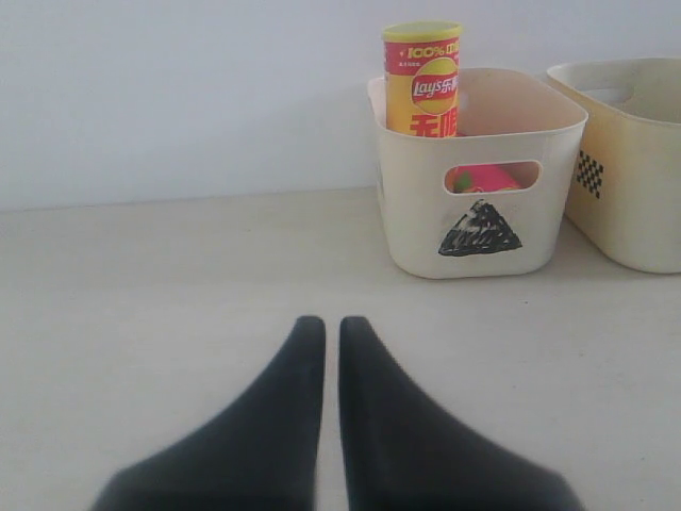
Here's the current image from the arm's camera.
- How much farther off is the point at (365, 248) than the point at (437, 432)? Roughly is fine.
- by 19 in
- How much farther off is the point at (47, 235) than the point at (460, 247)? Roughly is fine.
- by 7 in
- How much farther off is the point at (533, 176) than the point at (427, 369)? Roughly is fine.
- by 3 in
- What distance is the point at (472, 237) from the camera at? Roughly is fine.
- Roughly 18 in from the viewpoint.
